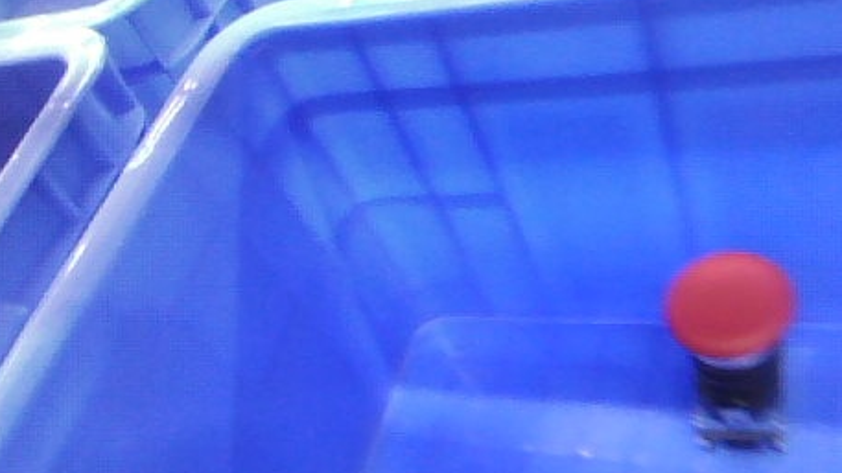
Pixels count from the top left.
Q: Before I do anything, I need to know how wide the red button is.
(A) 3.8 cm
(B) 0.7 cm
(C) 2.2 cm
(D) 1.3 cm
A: A
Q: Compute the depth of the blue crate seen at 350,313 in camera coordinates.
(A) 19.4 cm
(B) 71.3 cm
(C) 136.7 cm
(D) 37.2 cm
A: D
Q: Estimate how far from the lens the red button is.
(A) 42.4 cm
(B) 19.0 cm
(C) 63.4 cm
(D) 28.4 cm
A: D
